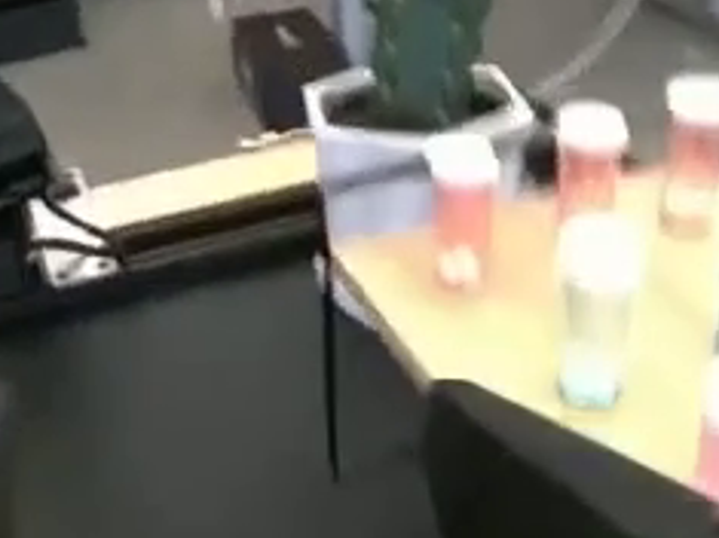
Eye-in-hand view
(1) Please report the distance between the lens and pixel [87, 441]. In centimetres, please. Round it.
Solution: 58 cm
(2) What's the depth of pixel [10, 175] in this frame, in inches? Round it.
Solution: 26 in
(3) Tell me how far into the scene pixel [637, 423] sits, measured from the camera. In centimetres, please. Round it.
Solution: 38 cm
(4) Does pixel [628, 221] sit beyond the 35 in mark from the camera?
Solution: Nope
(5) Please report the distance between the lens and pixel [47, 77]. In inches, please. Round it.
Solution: 129 in
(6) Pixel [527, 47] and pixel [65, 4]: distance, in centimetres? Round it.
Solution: 163 cm
